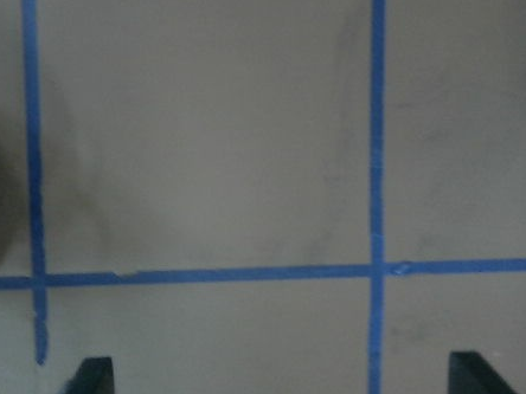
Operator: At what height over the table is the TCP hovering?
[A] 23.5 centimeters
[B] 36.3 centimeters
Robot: A
